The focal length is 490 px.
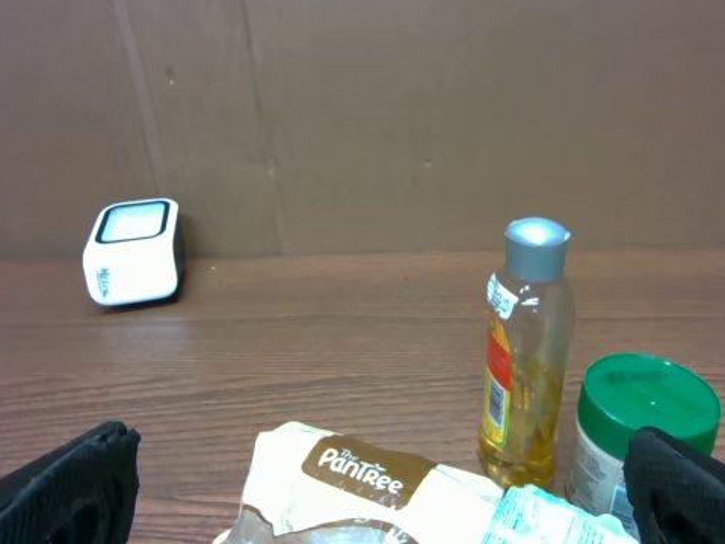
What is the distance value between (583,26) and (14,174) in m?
0.710

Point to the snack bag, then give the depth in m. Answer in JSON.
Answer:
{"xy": [366, 484], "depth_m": 0.283}

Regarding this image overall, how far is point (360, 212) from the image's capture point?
618 millimetres

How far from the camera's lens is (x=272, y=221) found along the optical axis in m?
0.636

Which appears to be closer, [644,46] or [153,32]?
[644,46]

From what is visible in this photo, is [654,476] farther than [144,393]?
No

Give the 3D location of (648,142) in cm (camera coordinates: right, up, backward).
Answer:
(33.2, 15.0, -54.5)

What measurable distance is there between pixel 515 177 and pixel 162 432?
456mm

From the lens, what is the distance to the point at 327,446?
31.2 centimetres

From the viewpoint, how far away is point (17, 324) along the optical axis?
0.537 metres

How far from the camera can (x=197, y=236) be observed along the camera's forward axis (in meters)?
0.658

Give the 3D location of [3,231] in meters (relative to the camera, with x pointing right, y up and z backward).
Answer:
(-0.487, 0.055, -0.691)

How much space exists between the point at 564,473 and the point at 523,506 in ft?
0.222

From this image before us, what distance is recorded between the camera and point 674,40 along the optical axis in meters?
0.495

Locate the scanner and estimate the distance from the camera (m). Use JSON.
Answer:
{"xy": [133, 251], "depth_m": 0.526}

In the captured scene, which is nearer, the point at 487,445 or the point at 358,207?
the point at 487,445

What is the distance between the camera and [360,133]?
1.885 ft

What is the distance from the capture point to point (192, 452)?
35.0 cm

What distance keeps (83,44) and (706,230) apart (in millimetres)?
771
